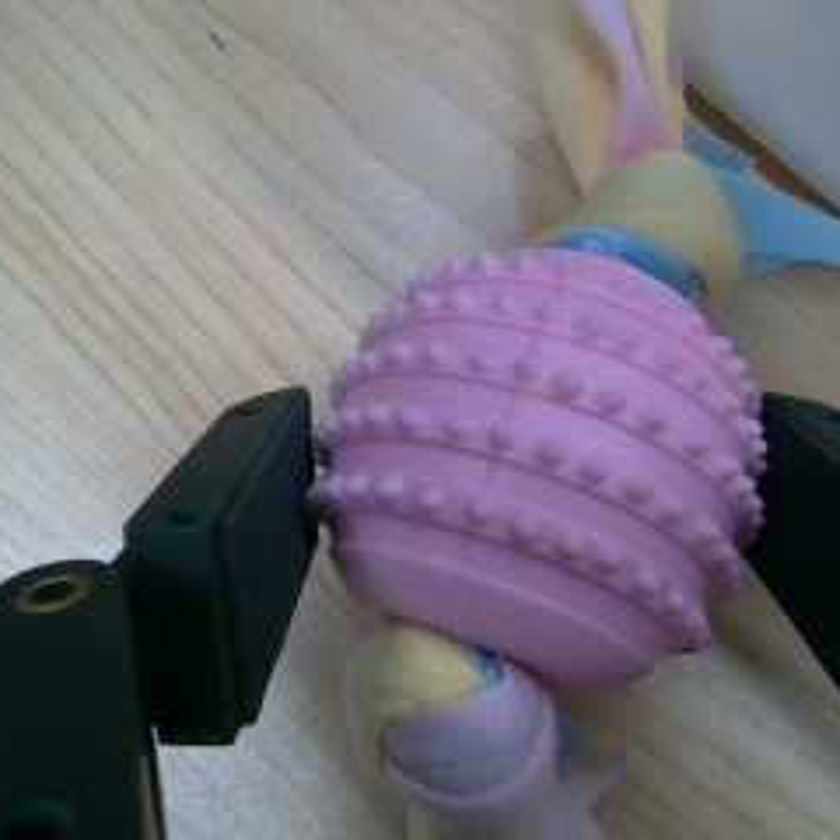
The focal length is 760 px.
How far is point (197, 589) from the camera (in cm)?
6.8
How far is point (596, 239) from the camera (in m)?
0.09
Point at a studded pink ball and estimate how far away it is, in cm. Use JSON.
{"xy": [540, 449], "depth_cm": 6.9}
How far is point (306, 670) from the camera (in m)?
0.12
